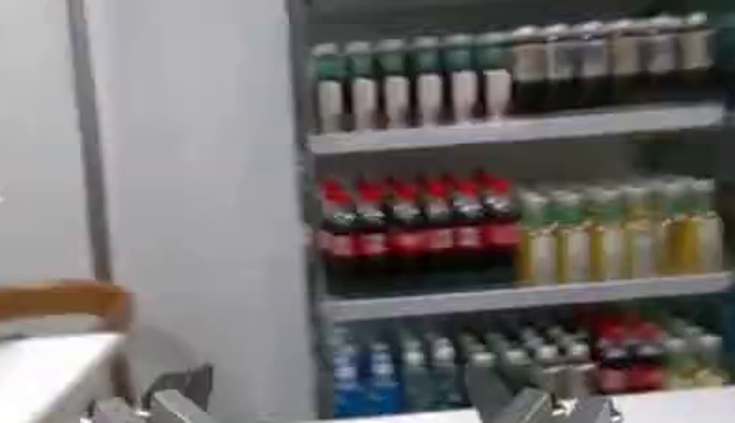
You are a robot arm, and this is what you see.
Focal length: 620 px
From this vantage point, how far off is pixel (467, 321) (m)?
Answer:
1.59
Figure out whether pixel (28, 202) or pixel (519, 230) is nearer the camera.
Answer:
pixel (519, 230)
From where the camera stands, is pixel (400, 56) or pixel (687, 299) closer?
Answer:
pixel (400, 56)
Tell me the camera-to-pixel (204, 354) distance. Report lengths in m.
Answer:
1.87
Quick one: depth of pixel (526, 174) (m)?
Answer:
1.71
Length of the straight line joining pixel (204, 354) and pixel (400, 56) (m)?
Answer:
1.11
